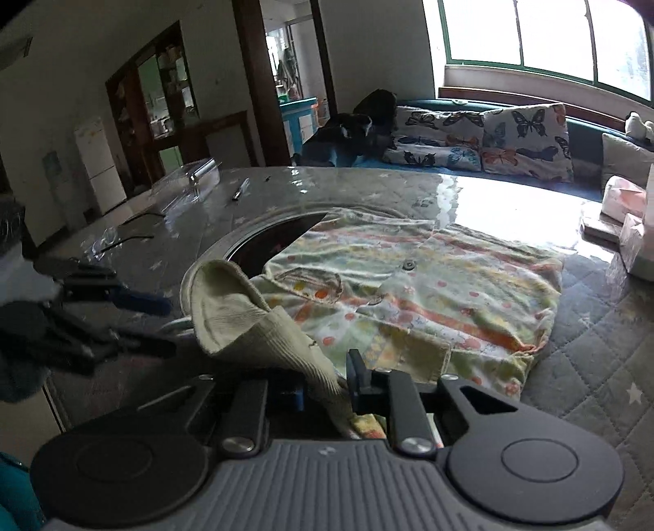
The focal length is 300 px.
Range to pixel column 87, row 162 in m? roughly 2.95 m
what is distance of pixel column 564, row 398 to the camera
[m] roughly 0.16 m
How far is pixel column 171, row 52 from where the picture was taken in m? roughly 2.39 m
